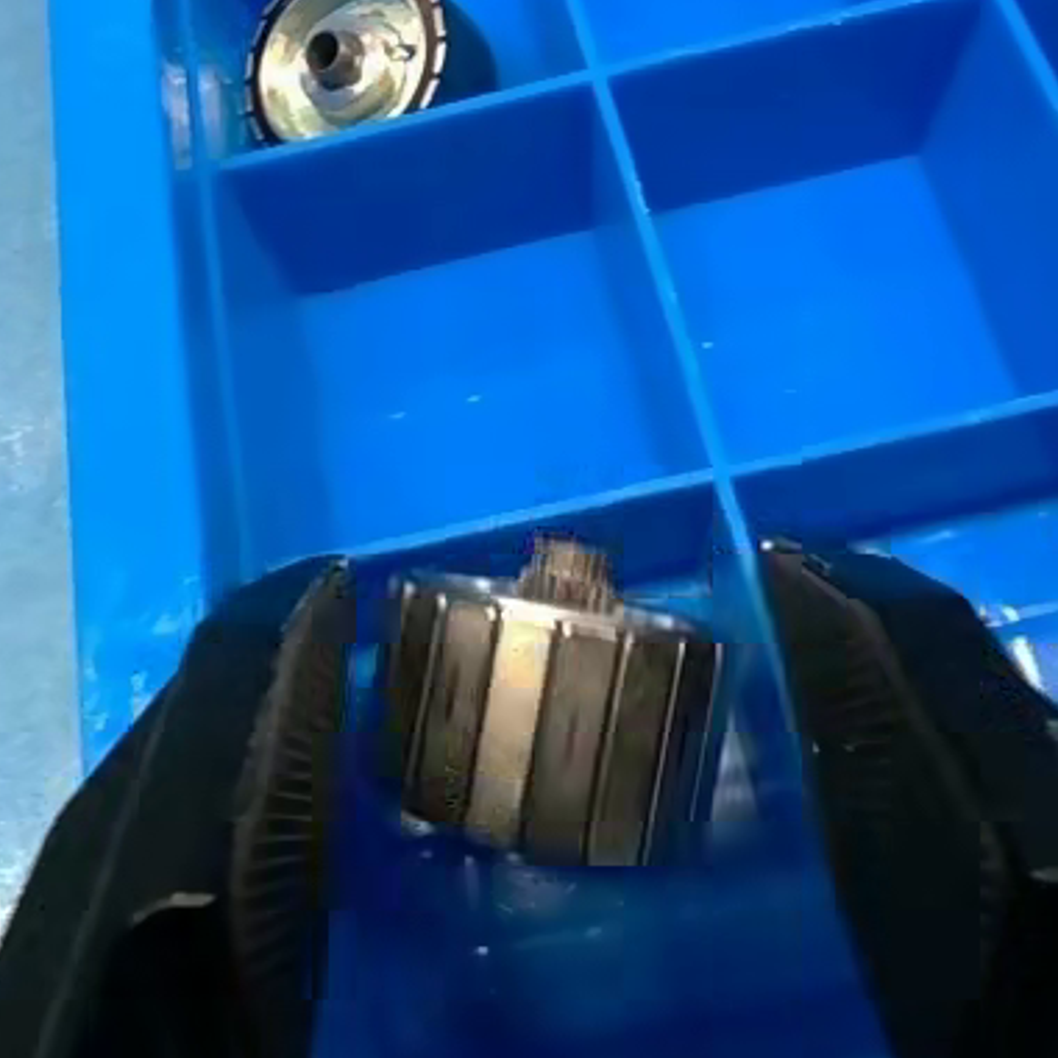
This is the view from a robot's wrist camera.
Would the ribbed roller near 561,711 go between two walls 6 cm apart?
yes
